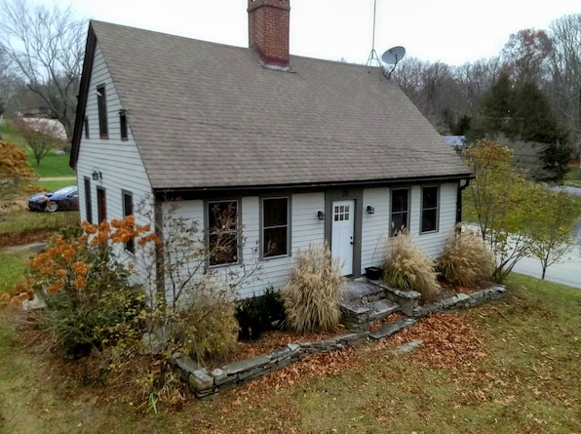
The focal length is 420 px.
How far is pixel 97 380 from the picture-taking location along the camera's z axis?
6282 millimetres

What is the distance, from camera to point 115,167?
938cm

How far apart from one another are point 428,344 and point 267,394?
3.36 meters

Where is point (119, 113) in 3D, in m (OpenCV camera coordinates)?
(-3.54, -2.13, 8.60)

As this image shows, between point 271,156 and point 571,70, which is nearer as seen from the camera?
point 271,156

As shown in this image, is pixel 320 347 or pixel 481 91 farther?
pixel 481 91

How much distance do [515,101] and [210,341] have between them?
101 feet

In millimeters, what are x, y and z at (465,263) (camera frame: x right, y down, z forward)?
(4486, 1201, 10671)

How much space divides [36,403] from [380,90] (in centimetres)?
1214

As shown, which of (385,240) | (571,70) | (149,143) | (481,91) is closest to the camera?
(149,143)

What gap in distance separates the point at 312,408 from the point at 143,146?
209 inches

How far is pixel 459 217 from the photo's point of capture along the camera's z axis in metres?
11.8

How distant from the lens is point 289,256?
8866mm

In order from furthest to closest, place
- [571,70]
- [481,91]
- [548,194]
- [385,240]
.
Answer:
[481,91] → [571,70] → [548,194] → [385,240]

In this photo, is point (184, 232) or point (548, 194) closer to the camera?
point (184, 232)

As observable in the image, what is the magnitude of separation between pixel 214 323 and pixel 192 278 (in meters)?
1.22

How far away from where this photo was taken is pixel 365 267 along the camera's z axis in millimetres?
10131

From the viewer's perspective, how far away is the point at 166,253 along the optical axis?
691 centimetres

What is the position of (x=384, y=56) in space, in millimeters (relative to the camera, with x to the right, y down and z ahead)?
(3165, -5413, 14015)

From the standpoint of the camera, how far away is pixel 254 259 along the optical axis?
27.7 feet

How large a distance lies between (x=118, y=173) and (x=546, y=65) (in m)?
45.8

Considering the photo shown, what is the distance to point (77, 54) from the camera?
35.5 metres

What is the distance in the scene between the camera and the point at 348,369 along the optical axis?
686cm
